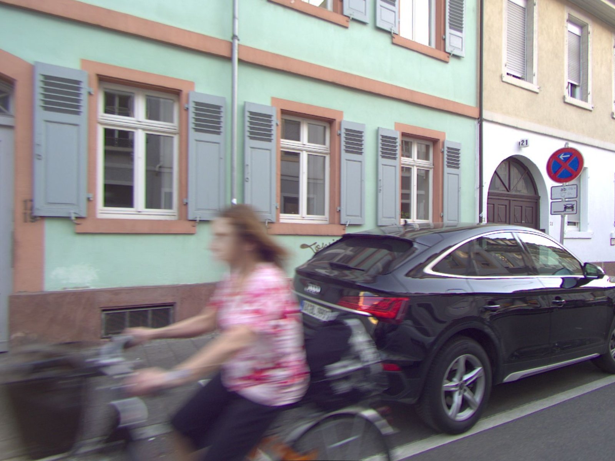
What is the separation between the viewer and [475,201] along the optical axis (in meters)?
8.38

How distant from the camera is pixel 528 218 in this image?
9848 millimetres

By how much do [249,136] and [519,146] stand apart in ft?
22.8

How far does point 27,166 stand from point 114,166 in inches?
238

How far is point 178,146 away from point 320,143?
102 inches

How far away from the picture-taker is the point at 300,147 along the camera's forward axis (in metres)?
6.47

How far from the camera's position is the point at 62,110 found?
4717 mm

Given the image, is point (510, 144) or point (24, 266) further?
point (510, 144)

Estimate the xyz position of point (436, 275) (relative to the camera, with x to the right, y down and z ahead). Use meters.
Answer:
(1.04, 0.35, 3.00)

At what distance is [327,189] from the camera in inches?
266

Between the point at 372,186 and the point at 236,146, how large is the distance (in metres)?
2.64

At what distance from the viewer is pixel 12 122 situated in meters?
4.58

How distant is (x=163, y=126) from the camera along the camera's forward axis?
18.1 feet

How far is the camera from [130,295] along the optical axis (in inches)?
200

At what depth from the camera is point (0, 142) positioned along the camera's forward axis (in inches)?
185

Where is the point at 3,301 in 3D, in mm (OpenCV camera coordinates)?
(-3474, 785, 4485)

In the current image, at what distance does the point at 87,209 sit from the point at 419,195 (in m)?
6.27

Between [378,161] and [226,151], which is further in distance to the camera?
[378,161]

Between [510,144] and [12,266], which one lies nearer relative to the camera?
[12,266]

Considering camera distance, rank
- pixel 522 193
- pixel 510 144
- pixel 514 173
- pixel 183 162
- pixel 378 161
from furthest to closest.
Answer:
pixel 514 173 → pixel 522 193 → pixel 510 144 → pixel 378 161 → pixel 183 162

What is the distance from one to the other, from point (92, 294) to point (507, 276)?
15.7 feet

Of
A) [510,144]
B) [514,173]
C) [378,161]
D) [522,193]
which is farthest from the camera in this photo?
[514,173]

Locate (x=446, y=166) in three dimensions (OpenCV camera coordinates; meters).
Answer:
(2.95, -1.30, 7.93)
